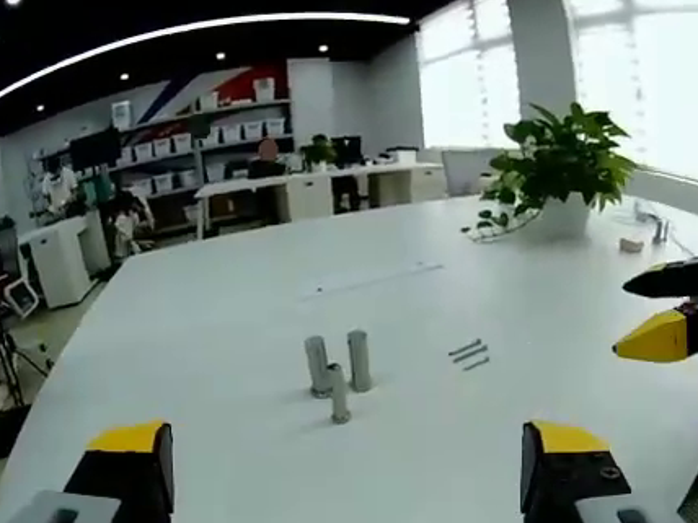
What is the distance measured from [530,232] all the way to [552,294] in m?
0.411

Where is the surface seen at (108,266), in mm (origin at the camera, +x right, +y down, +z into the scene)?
(-2695, 27, 3203)

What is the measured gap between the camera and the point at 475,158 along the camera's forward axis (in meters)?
1.811

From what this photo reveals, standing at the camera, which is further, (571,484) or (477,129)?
(477,129)

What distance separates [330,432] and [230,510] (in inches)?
4.66

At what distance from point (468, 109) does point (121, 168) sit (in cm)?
501.3

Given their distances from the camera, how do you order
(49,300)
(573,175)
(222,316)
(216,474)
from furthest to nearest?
(49,300) > (573,175) > (222,316) > (216,474)

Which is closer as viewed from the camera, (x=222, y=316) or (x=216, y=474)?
(x=216, y=474)

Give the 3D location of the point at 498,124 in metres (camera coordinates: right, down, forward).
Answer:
(1.545, -1.426, 3.148)

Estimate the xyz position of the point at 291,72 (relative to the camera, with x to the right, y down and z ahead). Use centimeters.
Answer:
(-93.7, -315.6, 508.4)

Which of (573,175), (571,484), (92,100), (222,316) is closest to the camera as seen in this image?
(571,484)

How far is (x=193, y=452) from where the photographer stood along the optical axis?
0.861 feet

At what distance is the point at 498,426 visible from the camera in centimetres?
27.1

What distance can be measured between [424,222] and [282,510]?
91.9 cm

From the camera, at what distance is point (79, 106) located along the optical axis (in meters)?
3.884

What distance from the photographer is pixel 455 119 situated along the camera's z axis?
381.1 cm

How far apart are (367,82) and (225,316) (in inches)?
243.45

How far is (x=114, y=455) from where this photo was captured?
0.068m

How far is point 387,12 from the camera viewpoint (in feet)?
12.973

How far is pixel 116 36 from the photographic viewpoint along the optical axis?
283.5 cm

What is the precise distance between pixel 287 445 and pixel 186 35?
5490 millimetres

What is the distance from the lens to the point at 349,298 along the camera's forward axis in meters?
0.561

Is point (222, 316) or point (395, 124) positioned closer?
point (222, 316)
